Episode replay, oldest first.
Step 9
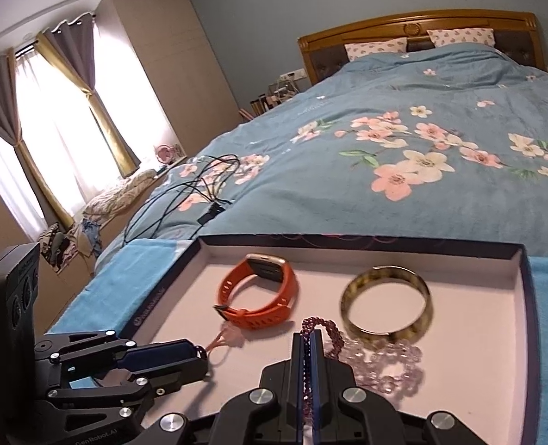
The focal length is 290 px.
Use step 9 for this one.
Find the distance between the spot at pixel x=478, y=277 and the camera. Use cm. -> 15.3 cm
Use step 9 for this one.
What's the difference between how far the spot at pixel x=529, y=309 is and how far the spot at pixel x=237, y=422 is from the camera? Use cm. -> 4.1 cm
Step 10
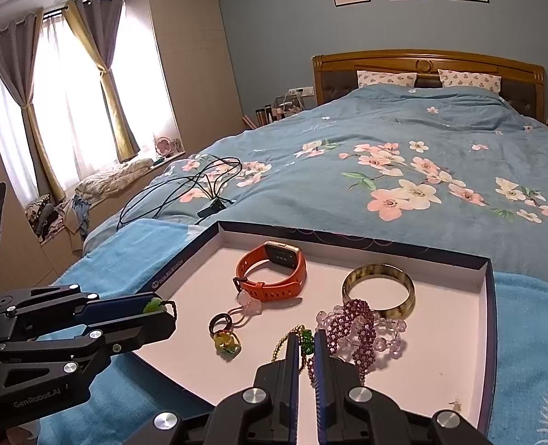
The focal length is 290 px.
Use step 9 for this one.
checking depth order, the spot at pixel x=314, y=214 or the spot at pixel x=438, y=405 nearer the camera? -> the spot at pixel x=438, y=405
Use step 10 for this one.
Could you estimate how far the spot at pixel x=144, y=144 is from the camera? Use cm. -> 241.6 cm
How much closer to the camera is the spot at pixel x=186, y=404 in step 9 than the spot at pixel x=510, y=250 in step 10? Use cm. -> 14.6 cm
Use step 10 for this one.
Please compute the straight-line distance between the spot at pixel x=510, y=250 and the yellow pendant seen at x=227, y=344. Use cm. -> 40.7 cm
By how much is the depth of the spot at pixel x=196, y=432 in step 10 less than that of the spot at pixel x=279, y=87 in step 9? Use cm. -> 235.2 cm
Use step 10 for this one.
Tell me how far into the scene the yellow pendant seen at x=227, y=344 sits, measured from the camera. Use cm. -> 20.3 cm
